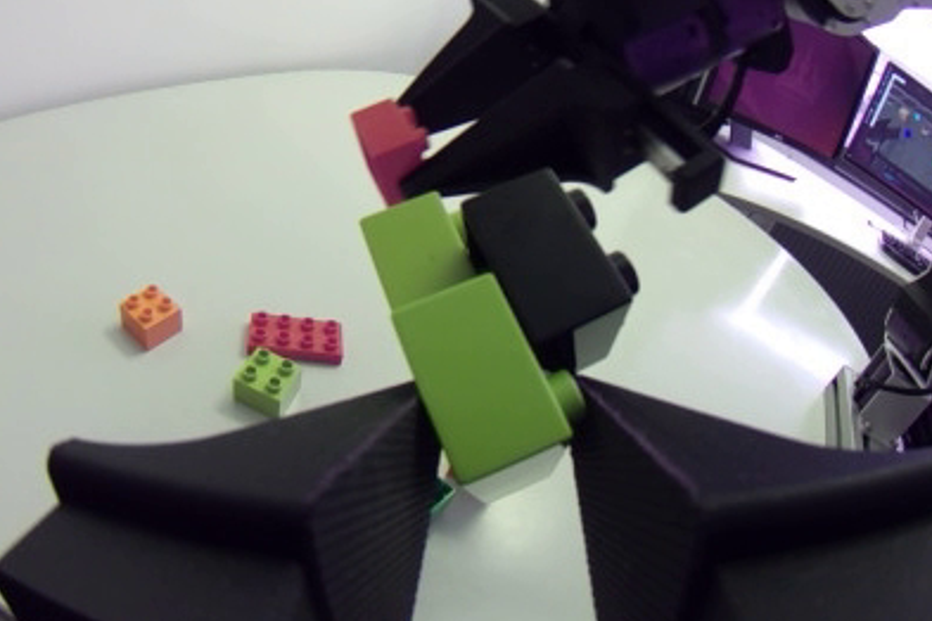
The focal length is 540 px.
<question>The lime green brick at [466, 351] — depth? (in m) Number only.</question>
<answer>0.089</answer>
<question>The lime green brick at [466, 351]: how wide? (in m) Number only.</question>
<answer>0.020</answer>
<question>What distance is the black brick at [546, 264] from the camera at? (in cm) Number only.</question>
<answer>9.9</answer>
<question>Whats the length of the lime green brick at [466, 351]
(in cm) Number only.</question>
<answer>3.2</answer>
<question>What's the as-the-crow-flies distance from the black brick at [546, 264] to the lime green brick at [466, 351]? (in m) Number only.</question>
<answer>0.022</answer>
